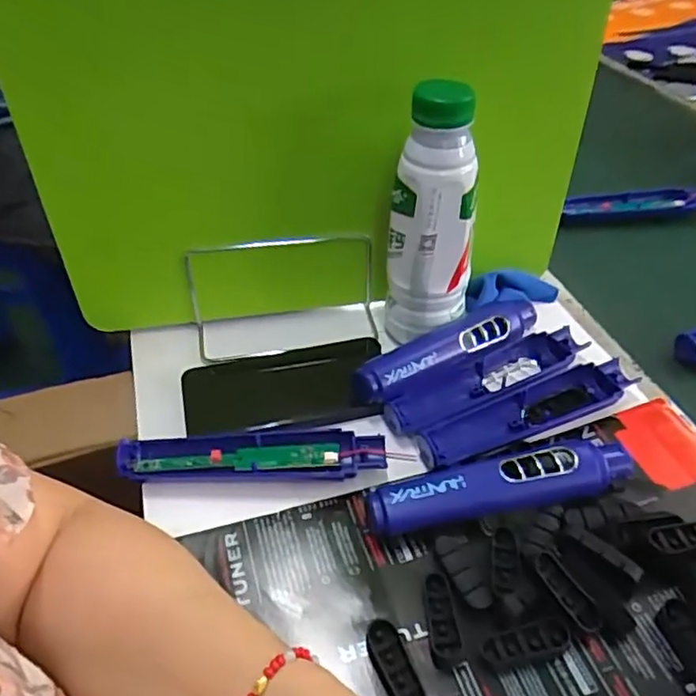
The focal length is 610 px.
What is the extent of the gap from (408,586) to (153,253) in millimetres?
317

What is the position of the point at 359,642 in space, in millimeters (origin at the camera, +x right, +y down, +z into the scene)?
(6, 160, 333)

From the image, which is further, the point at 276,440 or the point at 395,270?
the point at 395,270

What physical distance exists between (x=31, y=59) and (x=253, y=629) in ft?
1.147

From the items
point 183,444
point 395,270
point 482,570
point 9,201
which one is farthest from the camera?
point 9,201

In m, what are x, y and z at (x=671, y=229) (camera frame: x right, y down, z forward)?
(0.348, -0.127, 0.661)

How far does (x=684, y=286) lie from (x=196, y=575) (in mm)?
572

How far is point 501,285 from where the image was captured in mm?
525

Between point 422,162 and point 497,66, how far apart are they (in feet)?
0.249

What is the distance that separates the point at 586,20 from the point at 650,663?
0.372 m

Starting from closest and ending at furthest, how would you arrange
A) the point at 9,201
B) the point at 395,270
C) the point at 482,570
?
the point at 482,570, the point at 395,270, the point at 9,201

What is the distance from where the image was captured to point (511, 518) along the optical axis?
38.3cm

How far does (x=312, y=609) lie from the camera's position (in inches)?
13.76

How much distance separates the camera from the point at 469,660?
1.057ft

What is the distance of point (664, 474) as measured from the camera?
40.7 centimetres

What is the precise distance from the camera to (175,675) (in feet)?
0.868

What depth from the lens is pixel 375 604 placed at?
35.2 cm

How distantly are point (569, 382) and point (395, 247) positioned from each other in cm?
16.6

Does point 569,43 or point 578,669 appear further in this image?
point 569,43

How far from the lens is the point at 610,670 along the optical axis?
0.322 metres

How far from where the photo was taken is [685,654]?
323 mm

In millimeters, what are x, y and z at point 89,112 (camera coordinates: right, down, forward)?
(-174, -158, 413)
